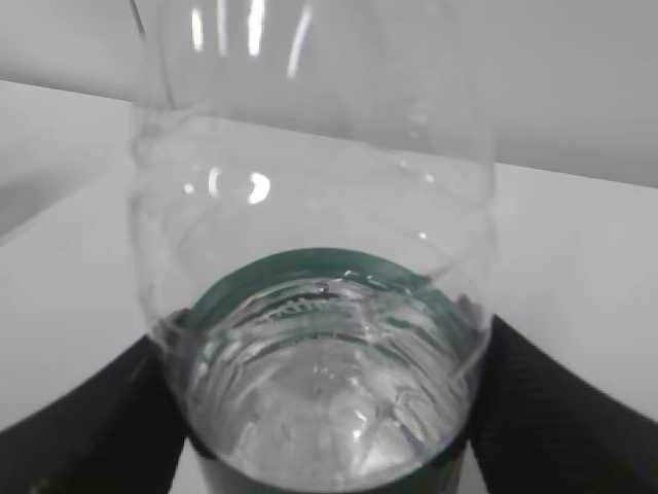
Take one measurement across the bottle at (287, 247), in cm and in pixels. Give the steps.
Actual size ~ 19.2 cm
Edge pixels: (135, 247), (492, 247)
Apparent size = 492 - 135 = 357 px
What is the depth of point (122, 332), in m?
0.229
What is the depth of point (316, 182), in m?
0.320
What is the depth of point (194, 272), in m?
0.262
